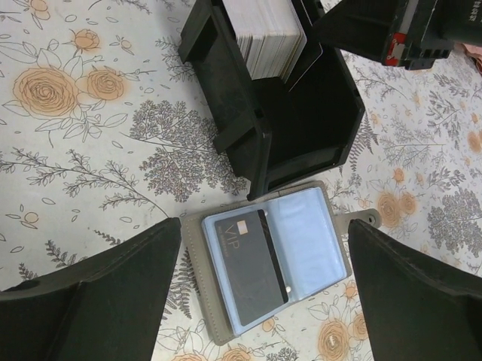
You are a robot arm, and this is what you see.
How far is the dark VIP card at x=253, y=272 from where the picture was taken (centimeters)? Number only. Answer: 26.9
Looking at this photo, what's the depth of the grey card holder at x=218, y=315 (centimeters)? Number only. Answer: 25.1
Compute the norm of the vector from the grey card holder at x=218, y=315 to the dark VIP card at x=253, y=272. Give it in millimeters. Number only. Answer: 43
